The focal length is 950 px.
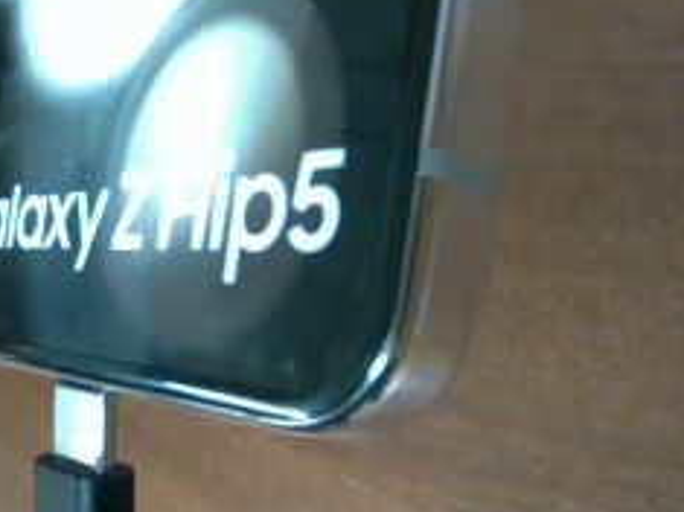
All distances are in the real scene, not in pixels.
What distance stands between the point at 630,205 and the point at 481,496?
0.394 feet

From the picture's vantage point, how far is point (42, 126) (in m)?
0.097

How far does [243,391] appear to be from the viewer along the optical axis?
0.247 ft

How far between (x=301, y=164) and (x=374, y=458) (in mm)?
342

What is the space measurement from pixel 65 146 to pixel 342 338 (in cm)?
4.0

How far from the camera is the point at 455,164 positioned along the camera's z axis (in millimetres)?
73

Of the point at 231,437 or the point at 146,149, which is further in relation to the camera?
the point at 231,437

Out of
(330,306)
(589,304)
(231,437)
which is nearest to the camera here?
(330,306)

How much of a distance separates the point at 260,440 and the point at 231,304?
0.389 meters

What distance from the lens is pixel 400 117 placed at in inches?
2.86

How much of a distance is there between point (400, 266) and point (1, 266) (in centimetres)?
4.8

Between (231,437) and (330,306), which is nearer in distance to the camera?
(330,306)

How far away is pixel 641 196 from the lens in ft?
1.259

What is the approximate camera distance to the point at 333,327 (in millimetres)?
72

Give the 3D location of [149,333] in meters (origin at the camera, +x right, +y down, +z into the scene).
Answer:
(-0.017, 0.007, 0.082)

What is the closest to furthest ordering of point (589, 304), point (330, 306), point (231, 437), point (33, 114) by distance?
point (330, 306), point (33, 114), point (589, 304), point (231, 437)

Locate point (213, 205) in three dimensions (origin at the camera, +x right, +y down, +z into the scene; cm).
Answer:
(-1.1, -0.4, 8.1)

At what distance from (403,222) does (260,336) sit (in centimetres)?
1.4

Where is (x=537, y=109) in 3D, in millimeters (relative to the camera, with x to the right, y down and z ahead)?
(78, -61, 437)

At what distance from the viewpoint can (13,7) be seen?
10.4 centimetres

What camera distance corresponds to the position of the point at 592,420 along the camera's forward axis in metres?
0.353

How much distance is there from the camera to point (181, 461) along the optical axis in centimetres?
48.7
